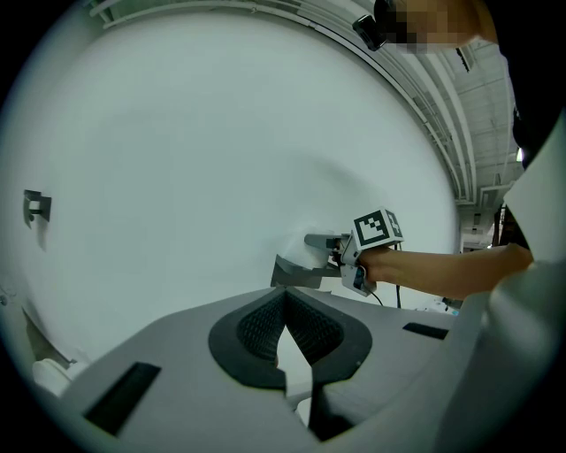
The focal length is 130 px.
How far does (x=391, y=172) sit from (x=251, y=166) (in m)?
0.696

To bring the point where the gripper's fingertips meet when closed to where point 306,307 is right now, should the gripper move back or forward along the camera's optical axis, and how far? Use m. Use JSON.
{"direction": "back", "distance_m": 0.030}

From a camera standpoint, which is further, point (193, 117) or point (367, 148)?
point (367, 148)

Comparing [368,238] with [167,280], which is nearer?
[368,238]

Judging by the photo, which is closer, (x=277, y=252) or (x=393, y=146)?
(x=277, y=252)

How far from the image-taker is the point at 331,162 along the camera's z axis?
0.418 metres

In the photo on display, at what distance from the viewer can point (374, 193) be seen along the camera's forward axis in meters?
0.501

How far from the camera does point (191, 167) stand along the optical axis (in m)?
0.279

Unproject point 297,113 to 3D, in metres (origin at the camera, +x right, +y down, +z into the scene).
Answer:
(0.046, -0.378, 0.373)

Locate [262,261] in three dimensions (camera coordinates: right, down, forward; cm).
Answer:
(-5.8, 9.7, 34.6)

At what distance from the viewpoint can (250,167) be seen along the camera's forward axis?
1.082ft

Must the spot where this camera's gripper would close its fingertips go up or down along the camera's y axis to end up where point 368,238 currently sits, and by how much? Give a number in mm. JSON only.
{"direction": "up", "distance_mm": 31}

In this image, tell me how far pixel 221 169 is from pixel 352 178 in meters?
0.441

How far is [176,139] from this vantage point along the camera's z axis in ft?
0.848

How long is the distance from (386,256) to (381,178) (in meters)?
0.511

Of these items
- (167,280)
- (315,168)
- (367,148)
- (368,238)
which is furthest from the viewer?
(367,148)

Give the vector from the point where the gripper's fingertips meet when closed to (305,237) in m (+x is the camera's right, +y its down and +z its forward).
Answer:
(0.044, -0.024, 0.205)

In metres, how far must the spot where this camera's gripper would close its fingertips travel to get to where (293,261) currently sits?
0.212

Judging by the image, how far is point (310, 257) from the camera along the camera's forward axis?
1.021ft

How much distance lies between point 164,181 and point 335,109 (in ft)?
2.164

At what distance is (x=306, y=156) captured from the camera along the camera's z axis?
0.385 meters

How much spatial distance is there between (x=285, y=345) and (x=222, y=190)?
0.575 m

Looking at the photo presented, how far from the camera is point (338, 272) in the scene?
328 mm

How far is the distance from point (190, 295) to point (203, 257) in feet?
0.369

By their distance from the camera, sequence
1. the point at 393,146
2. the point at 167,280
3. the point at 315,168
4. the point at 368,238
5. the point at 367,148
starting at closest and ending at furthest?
the point at 368,238
the point at 167,280
the point at 315,168
the point at 367,148
the point at 393,146

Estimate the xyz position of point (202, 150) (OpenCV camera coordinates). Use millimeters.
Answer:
(-210, -191, 285)

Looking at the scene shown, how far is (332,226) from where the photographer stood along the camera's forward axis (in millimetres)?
423
